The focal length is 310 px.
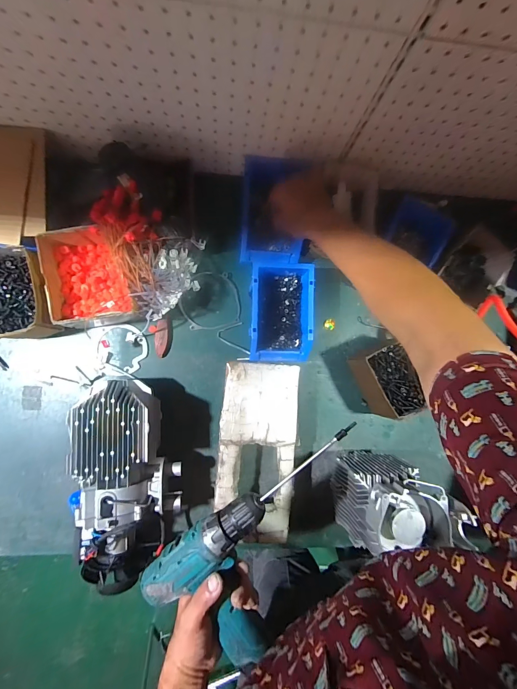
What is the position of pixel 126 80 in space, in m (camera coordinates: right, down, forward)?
(-0.178, -0.358, 0.425)

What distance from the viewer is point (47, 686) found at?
4.011ft

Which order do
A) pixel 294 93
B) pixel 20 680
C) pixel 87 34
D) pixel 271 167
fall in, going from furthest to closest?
pixel 20 680
pixel 271 167
pixel 294 93
pixel 87 34

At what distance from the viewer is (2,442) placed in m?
0.578

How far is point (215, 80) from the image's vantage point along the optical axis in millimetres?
422

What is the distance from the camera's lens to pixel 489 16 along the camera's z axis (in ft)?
1.088

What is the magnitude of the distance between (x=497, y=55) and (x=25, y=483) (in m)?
0.961

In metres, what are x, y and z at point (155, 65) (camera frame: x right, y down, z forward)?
(-0.132, -0.358, 0.403)

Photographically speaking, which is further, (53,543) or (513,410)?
(53,543)

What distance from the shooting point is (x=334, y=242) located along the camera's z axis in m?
0.442

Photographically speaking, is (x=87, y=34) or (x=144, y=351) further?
(x=144, y=351)

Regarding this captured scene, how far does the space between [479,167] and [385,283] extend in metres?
0.417

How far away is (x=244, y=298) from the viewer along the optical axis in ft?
2.091

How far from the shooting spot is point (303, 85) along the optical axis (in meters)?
0.424

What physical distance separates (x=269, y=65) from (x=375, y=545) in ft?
2.159

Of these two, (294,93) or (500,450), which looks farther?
(294,93)

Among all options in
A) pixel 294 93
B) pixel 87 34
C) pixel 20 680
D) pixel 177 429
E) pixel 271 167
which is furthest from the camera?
pixel 20 680

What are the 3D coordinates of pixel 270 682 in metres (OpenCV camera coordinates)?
(0.011, 0.288, 0.267)

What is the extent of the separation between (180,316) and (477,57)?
0.566m

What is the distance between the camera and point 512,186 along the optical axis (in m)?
0.617

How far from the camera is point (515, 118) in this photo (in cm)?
47.0

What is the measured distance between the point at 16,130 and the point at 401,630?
2.965 feet

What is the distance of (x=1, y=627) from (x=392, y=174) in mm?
1997
